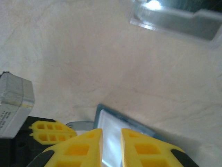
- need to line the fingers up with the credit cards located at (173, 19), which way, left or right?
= right
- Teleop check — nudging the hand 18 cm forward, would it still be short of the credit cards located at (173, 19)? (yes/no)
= No.
